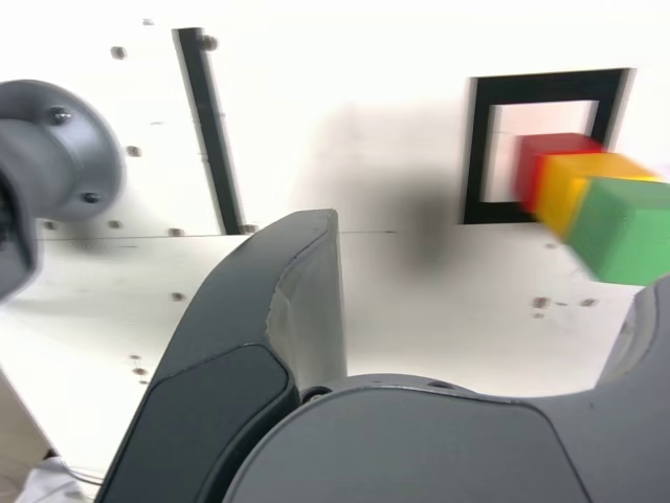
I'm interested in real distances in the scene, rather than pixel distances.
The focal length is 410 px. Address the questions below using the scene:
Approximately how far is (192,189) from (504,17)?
0.795 feet

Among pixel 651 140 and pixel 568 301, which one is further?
pixel 568 301

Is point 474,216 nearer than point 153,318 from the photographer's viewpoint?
Yes

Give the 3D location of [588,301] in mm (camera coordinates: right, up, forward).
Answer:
(218, -42, 344)

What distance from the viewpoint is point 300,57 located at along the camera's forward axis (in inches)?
10.37

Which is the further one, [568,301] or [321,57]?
[568,301]

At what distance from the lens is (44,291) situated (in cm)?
37.9

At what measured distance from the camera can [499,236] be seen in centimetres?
31.9

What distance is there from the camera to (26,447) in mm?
1645

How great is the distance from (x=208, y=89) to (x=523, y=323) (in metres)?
0.32

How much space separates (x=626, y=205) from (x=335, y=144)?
7.11 inches

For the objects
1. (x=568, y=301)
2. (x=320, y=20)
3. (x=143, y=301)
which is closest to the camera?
(x=320, y=20)

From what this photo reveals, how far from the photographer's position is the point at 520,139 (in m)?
0.28

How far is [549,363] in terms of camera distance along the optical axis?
0.38 meters

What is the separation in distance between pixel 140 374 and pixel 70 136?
257 millimetres

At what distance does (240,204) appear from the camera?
1.050ft

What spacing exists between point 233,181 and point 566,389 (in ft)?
1.21

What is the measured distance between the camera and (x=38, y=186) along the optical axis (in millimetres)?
256

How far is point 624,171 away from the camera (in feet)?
0.69

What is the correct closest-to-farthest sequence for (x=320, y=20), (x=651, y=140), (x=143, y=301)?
(x=320, y=20) < (x=651, y=140) < (x=143, y=301)

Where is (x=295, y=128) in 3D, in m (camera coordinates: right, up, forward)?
(-0.025, 0.087, 0.287)

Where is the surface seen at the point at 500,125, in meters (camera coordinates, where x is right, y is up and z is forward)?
(0.115, 0.086, 0.277)

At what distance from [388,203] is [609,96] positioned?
159 millimetres
